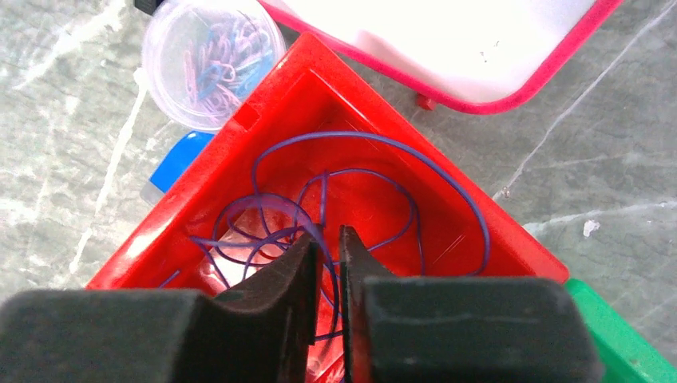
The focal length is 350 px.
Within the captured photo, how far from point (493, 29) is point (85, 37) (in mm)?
219

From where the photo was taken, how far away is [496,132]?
0.609ft

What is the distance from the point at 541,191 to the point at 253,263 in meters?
0.16

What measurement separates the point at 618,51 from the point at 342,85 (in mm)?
161

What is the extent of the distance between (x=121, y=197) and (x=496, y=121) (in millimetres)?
219

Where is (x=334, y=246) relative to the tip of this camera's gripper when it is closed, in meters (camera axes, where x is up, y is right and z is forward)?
(-0.013, 0.000, 0.046)

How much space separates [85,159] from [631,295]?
32.2 cm

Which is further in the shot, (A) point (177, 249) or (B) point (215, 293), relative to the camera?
(B) point (215, 293)

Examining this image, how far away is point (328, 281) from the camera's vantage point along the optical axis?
0.638 ft

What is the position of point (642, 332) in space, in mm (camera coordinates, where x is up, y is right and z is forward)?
(-79, 164, 189)

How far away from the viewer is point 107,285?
12.7cm

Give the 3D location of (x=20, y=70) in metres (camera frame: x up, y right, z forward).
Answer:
(0.070, -0.192, 0.203)

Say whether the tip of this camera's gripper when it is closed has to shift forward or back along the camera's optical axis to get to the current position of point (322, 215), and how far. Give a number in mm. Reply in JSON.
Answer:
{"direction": "forward", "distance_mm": 35}

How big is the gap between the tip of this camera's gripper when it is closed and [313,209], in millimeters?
46

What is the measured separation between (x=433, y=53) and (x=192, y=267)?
0.16m

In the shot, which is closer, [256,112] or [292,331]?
[292,331]

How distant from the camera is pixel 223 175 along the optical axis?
0.13 meters

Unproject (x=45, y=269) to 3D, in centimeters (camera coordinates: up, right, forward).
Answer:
(-4.9, -18.6, 21.3)

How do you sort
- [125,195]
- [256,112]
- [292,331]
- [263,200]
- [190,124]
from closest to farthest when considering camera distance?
[292,331] < [256,112] < [190,124] < [263,200] < [125,195]

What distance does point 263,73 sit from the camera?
0.503 ft

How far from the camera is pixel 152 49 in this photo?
143 millimetres

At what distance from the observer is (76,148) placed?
0.20m

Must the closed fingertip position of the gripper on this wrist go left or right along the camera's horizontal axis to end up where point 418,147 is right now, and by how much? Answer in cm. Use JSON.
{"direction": "right", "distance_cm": 3.0}

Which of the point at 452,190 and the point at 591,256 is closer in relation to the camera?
the point at 452,190

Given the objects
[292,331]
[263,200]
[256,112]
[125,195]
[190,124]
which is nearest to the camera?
[292,331]

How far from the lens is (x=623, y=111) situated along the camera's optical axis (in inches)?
7.08

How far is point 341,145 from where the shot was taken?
0.618ft
